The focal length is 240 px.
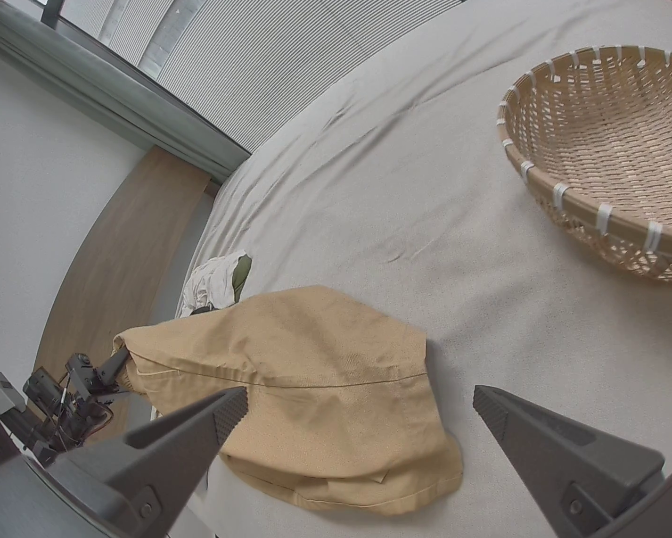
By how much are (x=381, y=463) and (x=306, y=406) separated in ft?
0.257

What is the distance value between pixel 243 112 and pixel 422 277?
1.318 metres

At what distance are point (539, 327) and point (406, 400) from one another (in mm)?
117

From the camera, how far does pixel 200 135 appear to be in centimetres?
109.9

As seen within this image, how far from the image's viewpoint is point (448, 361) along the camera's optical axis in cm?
19.3

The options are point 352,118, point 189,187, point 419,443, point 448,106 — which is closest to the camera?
point 419,443

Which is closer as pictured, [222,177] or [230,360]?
[230,360]

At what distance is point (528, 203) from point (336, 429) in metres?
0.265

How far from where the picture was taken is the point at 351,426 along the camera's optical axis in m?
0.161

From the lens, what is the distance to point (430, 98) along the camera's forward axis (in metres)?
0.370

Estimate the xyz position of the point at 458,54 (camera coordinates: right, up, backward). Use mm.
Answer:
(251, 463, -377)

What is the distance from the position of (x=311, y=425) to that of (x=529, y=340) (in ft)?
0.618

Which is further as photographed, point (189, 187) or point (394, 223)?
point (189, 187)

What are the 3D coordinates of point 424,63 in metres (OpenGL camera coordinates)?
(0.199, 0.489, -0.450)

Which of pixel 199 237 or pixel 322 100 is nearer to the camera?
pixel 322 100

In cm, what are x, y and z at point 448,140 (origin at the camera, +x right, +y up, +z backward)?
(15.7, 18.4, -30.1)

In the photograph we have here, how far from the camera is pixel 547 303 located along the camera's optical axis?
0.486 ft

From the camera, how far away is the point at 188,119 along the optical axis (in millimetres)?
1027

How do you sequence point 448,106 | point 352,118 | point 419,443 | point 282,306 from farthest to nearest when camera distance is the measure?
point 352,118 > point 448,106 > point 282,306 > point 419,443

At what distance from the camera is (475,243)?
0.217 meters

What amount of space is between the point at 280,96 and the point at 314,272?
1.099 meters

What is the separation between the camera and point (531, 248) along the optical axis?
173mm

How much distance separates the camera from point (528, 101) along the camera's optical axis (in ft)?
0.546
